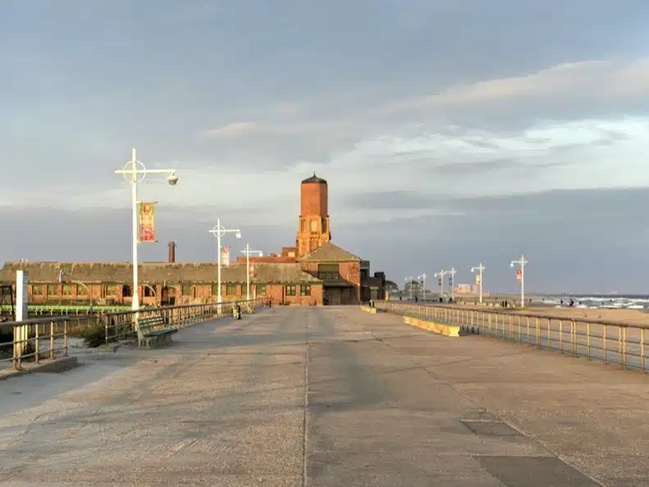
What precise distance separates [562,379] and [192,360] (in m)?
9.40

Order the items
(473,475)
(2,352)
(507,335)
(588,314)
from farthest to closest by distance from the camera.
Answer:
(588,314)
(507,335)
(2,352)
(473,475)

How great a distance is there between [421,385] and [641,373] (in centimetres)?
577

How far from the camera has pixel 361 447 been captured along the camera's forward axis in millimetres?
9215

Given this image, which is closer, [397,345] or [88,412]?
[88,412]

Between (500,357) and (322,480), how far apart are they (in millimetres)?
15524

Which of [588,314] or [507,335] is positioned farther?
[588,314]

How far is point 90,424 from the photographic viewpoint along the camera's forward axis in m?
10.8

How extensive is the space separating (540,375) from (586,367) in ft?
8.07

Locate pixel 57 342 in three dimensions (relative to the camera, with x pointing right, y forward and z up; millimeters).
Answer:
(-9818, 29547, -3617)

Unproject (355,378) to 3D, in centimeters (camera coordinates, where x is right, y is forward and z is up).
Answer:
(64, 1668, -278)

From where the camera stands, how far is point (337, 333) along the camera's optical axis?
34.8 m

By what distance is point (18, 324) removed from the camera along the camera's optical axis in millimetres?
16331

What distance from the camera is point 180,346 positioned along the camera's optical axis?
2641 cm

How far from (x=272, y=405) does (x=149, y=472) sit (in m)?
4.90

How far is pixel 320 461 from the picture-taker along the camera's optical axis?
8.41m

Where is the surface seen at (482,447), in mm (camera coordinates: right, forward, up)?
(1812, 9260, -2339)

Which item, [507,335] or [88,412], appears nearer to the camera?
[88,412]

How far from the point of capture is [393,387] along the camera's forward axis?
15.1 m

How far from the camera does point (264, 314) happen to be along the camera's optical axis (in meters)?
63.9

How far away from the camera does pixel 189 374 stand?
17.6m

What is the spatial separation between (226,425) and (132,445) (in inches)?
65.9

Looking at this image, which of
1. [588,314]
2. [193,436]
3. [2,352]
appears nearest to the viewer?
[193,436]
